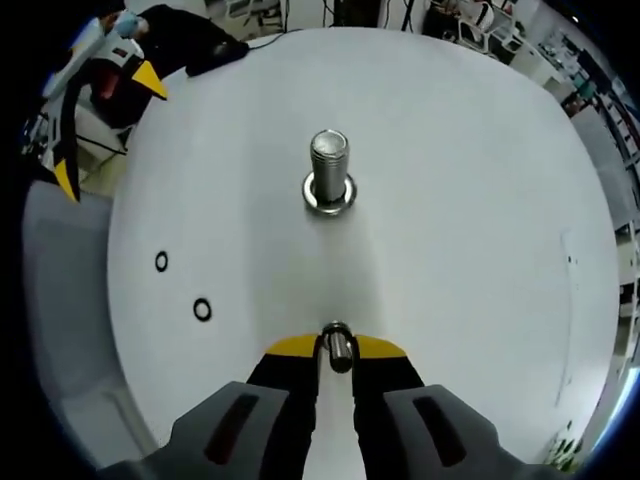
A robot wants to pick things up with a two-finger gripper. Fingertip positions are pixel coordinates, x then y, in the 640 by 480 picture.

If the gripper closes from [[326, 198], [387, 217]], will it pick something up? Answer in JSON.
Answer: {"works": false, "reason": "finger_hits_object"}

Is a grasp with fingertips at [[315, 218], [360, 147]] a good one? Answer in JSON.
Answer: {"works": true}

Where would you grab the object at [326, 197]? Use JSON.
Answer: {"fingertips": [[282, 170], [380, 180]]}

